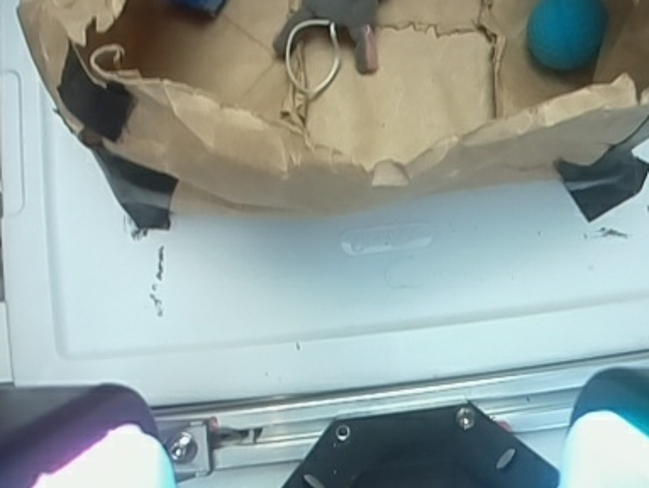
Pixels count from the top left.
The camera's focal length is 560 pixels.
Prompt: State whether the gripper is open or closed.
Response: The gripper is open, with its two fingers spread wide apart.

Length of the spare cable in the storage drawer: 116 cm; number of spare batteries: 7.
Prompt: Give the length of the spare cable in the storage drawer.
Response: 116 cm

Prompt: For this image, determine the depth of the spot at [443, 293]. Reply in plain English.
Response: Looks like 0.292 meters.

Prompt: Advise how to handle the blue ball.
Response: Grip it gently around its middle from both sides so that it doesn't roll away.

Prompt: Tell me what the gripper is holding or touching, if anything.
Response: The gripper doesn't appear to be holding or touching any object.

